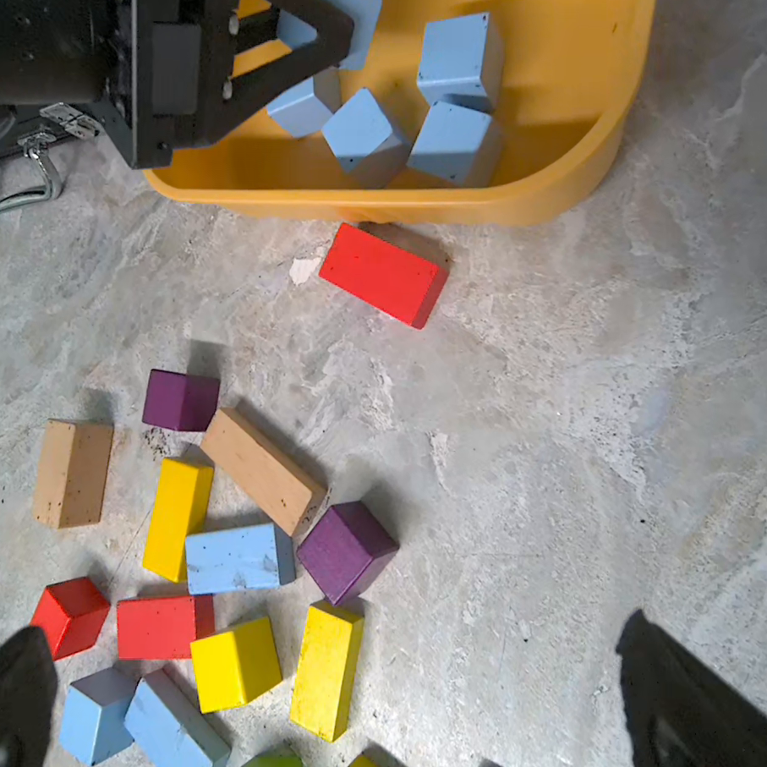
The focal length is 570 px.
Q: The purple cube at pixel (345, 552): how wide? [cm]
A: 3.8 cm
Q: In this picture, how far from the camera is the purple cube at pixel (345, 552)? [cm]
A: 25.1 cm
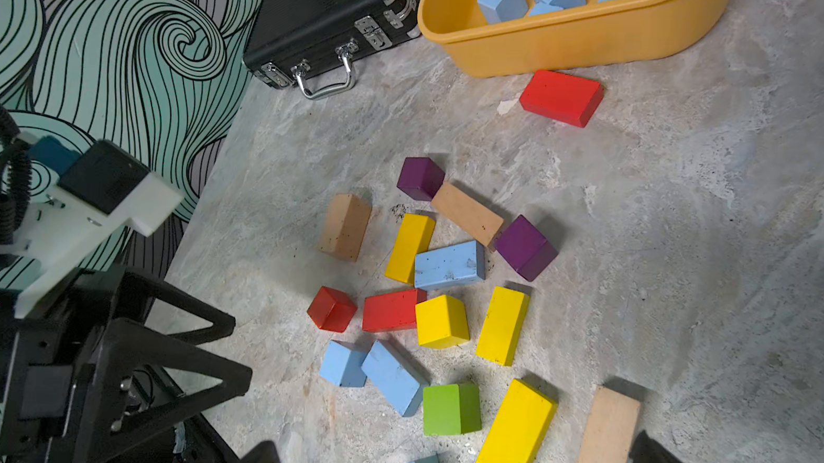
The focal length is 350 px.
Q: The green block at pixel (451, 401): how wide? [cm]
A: 4.0 cm
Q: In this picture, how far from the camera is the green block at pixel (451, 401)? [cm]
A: 24.2 cm
